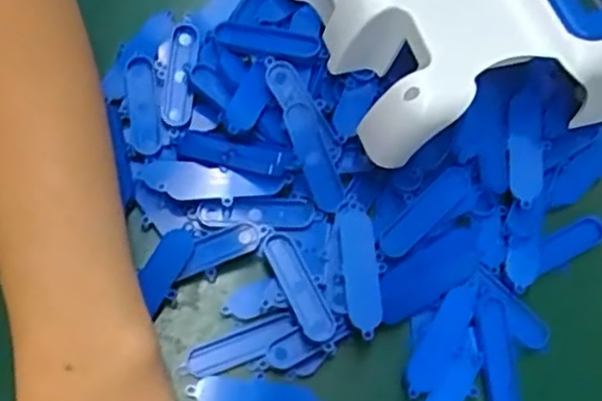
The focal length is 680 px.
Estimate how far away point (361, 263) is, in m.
0.288
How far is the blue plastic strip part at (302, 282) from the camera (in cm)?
29.7
